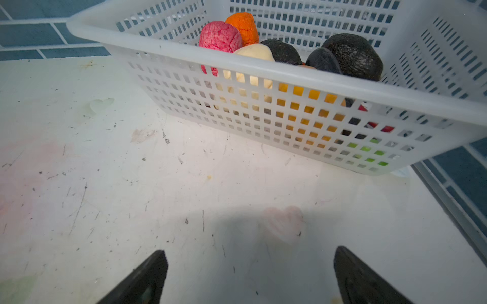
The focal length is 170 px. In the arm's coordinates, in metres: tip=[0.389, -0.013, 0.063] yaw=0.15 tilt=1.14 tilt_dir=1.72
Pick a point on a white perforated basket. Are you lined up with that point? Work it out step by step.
White perforated basket: pixel (427, 39)
Spot straight below the gripper: (246, 271)
Error right in the picture ≈ 0.218 m
Error up in the picture ≈ 0.212 m
Picture right, in the arm's axes = (cos(yaw), sin(yaw)) = (cos(0.15), sin(0.15)) = (0.989, 0.149)
Picture up, in the arm's axes = (-sin(yaw), cos(yaw)) = (-0.149, 0.989)
Move = error right × picture right + error up × picture up = 0.218 × (0.989, 0.149) + 0.212 × (-0.149, 0.989) = (0.184, 0.242) m
Goal = tip + move = (0.389, -0.013) + (0.184, 0.242) = (0.573, 0.229) m
Length of the move = √(0.184² + 0.242²) = 0.304 m
Lined up (within 0.02 m)? 0.304 ≥ 0.02, so no
